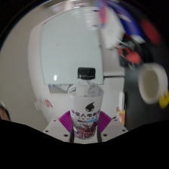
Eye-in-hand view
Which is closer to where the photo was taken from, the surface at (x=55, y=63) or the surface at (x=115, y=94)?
The surface at (x=55, y=63) is closer to the camera.

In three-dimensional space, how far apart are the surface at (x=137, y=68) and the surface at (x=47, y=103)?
Roughly 76.3 inches.

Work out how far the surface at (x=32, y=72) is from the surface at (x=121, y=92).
Estimated: 74.2 inches.

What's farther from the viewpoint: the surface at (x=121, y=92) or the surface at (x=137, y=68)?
The surface at (x=121, y=92), it's more distant.

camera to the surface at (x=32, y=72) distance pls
50.6 inches, roughly.

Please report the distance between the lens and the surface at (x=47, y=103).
I'd estimate 60.9 inches.

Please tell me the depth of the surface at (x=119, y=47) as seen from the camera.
Close to 10.3 inches.

